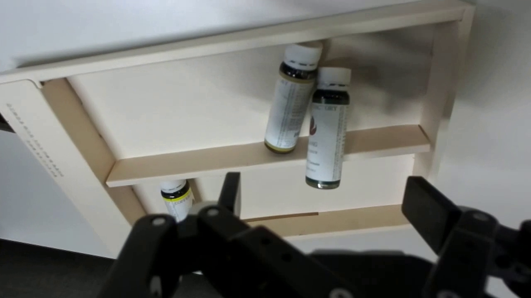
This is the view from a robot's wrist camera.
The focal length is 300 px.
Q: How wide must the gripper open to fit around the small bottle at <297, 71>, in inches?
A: about 0.9 inches
